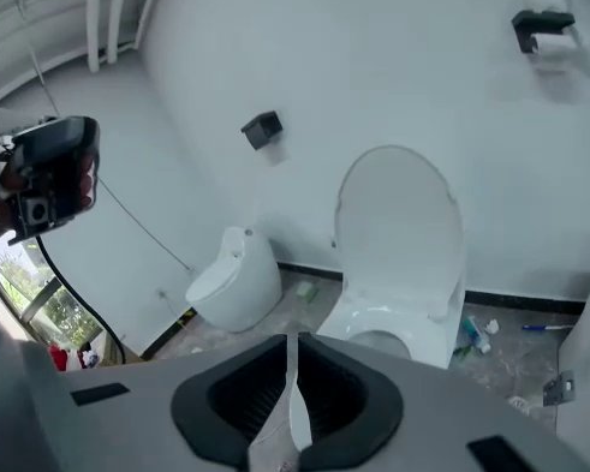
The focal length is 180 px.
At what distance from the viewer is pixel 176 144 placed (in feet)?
4.435

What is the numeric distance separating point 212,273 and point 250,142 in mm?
817

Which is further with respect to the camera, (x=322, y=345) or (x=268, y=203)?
(x=268, y=203)

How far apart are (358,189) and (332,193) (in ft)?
1.362

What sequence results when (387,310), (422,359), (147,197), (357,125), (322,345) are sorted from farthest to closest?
(147,197) > (357,125) > (387,310) > (422,359) > (322,345)

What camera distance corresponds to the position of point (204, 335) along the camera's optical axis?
4.038ft

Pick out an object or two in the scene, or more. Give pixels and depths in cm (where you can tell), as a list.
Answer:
- paper holder (543, 27)
- bowl (382, 339): 47.8 cm

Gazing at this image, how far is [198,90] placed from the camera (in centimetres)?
91.1

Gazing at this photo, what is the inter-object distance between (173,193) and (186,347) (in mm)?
1293

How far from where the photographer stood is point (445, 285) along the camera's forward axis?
0.369 m

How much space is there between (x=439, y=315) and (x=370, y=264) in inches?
9.19

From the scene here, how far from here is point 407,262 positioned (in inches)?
16.99

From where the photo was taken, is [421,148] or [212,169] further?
[212,169]

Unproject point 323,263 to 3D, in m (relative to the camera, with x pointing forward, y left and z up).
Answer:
(1.217, -0.198, -0.189)

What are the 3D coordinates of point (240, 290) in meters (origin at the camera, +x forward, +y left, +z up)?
(1.010, 0.319, -0.318)

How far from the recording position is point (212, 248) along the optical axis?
1619 millimetres

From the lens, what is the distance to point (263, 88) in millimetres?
704

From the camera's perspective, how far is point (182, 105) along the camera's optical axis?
3.547 feet
